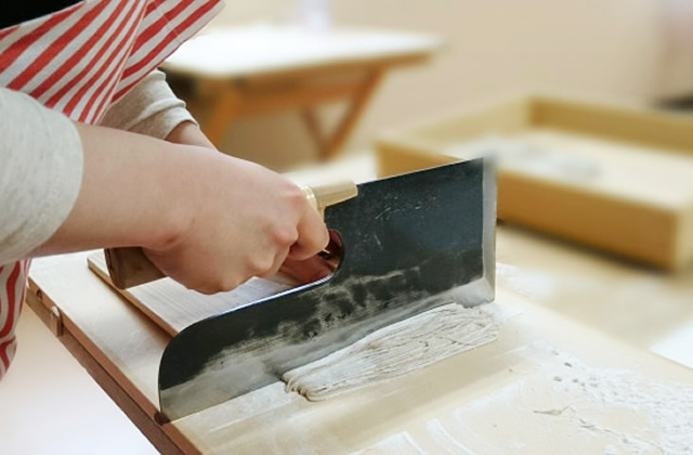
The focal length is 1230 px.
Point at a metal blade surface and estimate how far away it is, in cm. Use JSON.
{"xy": [361, 296], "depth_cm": 98.0}
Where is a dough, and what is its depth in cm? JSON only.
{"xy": [394, 351], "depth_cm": 97.7}
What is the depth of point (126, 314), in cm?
103.9
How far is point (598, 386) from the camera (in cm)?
94.5
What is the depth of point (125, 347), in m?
0.99
